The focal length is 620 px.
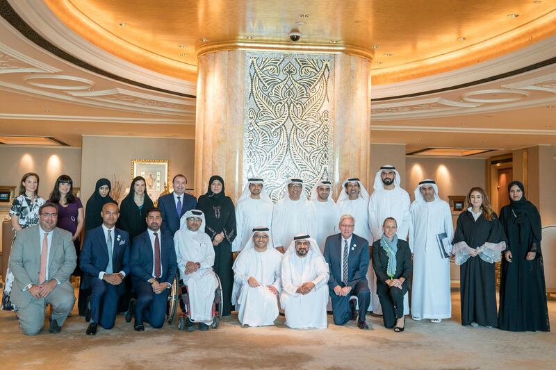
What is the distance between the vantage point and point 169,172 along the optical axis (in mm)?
15328

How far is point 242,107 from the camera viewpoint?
7.82m

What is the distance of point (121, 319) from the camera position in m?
6.44

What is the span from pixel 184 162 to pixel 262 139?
7.92 meters

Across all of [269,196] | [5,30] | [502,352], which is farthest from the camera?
[269,196]

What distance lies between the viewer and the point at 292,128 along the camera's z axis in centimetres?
789

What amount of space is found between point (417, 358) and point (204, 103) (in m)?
4.42

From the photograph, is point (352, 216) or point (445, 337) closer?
point (445, 337)

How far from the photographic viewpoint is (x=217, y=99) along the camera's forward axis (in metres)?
7.88

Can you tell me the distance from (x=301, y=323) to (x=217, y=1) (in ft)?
11.4

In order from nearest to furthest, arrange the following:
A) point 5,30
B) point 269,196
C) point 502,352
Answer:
point 502,352, point 5,30, point 269,196

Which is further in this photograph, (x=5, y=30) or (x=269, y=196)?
(x=269, y=196)

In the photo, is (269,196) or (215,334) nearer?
(215,334)

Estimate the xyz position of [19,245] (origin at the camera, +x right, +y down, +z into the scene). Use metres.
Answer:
(-2.39, 0.56, 5.70)

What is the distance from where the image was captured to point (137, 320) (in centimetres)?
588

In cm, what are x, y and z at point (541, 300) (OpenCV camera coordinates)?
(267, 117, 625)

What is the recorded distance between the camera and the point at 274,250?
665 cm

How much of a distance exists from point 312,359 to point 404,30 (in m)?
4.51

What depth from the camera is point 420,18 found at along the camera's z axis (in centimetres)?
716

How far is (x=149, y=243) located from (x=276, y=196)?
6.93 ft

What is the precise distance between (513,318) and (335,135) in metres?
3.06

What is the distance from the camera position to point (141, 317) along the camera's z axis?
5.88 meters

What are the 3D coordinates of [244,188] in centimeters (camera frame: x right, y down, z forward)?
(-42, 4, 764)
